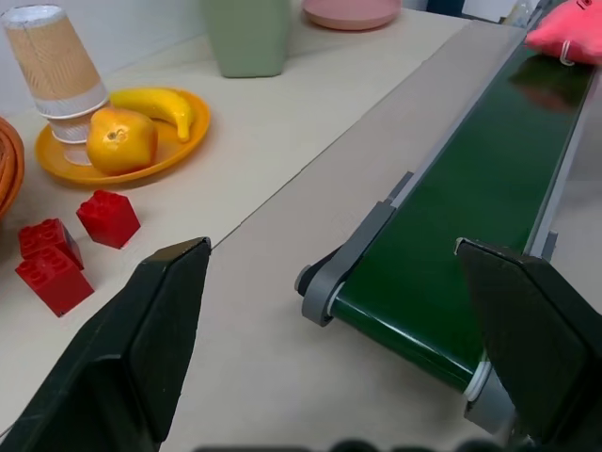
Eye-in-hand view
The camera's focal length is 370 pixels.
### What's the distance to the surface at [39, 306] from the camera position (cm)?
28.1 cm.

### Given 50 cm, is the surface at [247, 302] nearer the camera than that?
Yes.

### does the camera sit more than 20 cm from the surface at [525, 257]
No.

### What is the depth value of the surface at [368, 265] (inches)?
8.6 in.

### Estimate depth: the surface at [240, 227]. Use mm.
337 mm.

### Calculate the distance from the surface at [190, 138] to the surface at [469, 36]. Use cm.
54.5 cm.

